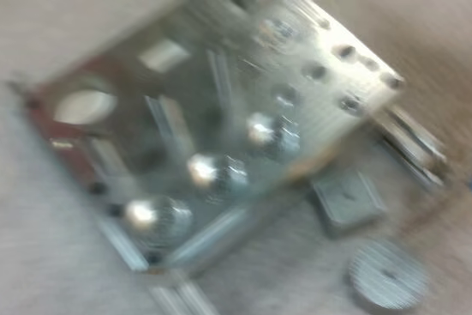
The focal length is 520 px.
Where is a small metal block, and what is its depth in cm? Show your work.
Pixel: (350, 203)
Edges: (320, 211), (373, 187)
Span in pixels = √((373 - 320)² + (211 - 187)²) = 58 px
Actual span ≈ 4.4 cm
Distance from the camera = focal length × actual span / span in pixels = 520 × 4.4 / 58 = 39.4 cm
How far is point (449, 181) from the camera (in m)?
0.423
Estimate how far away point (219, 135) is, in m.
0.385
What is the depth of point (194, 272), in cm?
38.4
